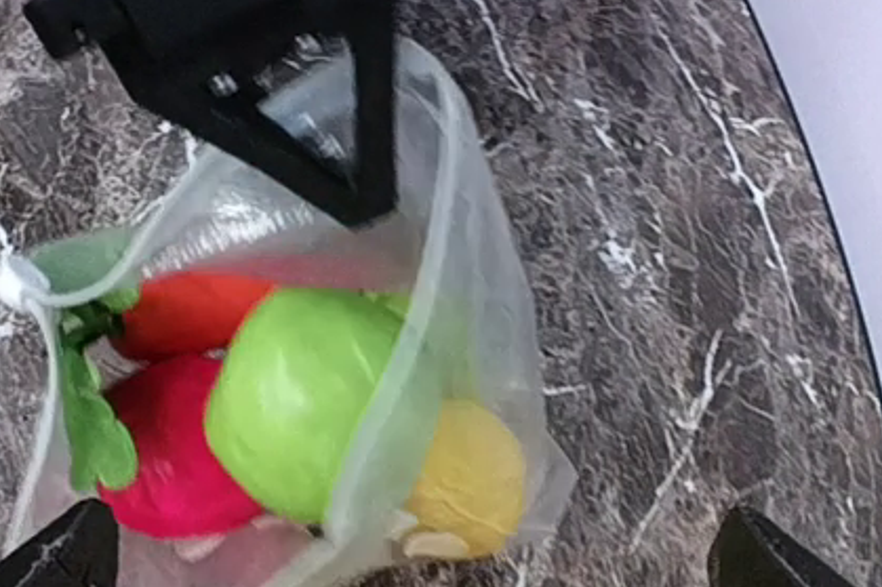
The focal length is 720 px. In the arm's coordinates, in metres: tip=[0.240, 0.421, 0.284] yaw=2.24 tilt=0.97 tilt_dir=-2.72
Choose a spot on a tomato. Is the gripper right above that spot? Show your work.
Tomato: pixel (188, 293)
Spot straight below the gripper: (239, 535)
Gap right in the picture: about -0.035 m
Gap up in the picture: about 0.072 m
Picture right, in the arm's axes = (cos(yaw), sin(yaw)) = (cos(2.24), sin(2.24)) = (-0.620, 0.784)
Picture up, in the arm's axes = (-sin(yaw), cos(yaw)) = (-0.784, -0.620)
Move = gap right * picture right + gap up * picture up = -0.035 * (-0.620, 0.784) + 0.072 * (-0.784, -0.620) = (-0.035, -0.072) m
New position = tip + move = (0.240, 0.421) + (-0.035, -0.072) = (0.205, 0.349) m
Distance to move = sqrt((-0.035)^2 + (-0.072)^2) = 0.080 m
Lined up (within 0.02 m)? 0.080 >= 0.02, so no
